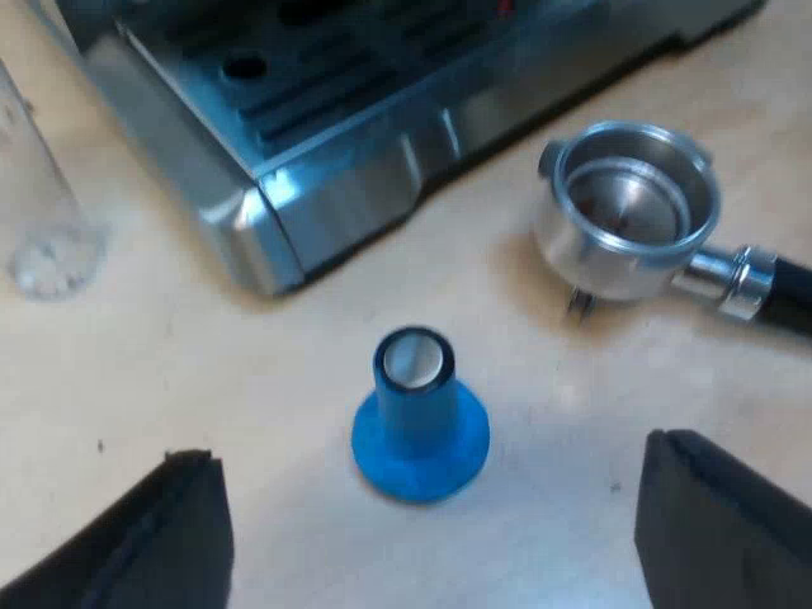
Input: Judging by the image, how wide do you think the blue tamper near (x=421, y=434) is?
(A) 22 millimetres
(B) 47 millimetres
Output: B
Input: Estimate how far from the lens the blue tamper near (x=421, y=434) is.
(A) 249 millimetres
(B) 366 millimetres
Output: A
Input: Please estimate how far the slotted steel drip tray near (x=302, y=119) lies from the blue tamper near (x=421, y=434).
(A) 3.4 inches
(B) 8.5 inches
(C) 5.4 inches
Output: C
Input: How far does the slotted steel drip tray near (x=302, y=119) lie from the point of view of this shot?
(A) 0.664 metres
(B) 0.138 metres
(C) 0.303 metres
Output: C
